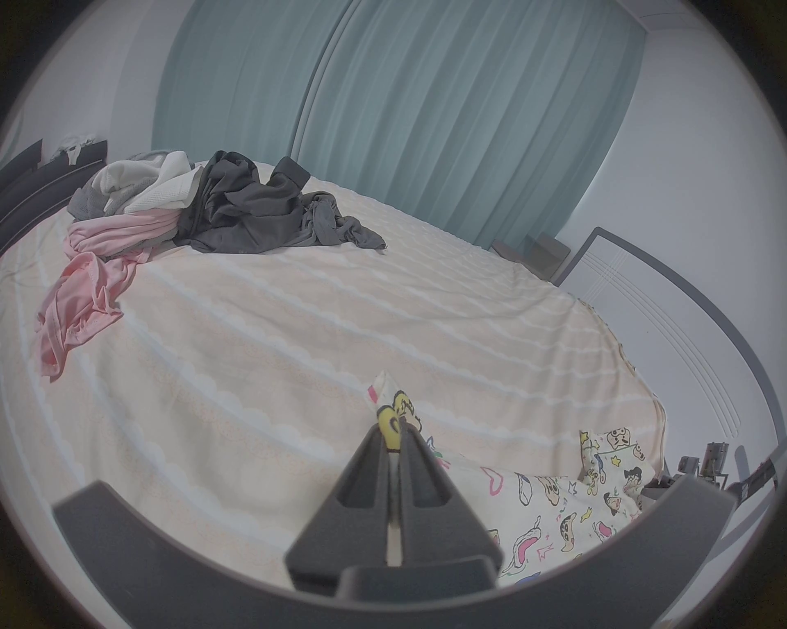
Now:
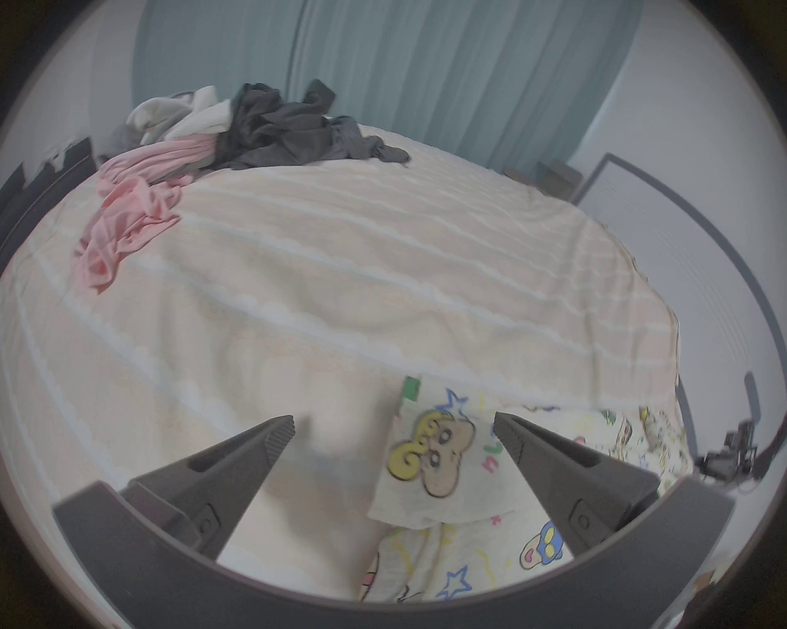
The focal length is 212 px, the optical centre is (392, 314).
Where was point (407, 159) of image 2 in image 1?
[383, 245]
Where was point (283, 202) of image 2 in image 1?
[220, 313]
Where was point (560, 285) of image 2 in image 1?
[531, 409]
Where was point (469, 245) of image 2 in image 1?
[423, 375]
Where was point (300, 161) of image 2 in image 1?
[261, 248]
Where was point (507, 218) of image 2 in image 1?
[483, 318]
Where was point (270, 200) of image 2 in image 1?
[208, 308]
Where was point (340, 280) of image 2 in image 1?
[246, 444]
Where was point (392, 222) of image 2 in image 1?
[332, 349]
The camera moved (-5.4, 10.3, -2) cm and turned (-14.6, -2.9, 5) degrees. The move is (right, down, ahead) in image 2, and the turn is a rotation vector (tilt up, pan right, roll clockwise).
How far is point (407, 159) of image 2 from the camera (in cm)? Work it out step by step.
In image 1: (383, 245)
Lens distortion: too large to triangulate
Depth ≈ 43.7 cm
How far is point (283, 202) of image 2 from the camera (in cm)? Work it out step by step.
In image 1: (220, 313)
Lens distortion: too large to triangulate
Depth ≈ 22.9 cm
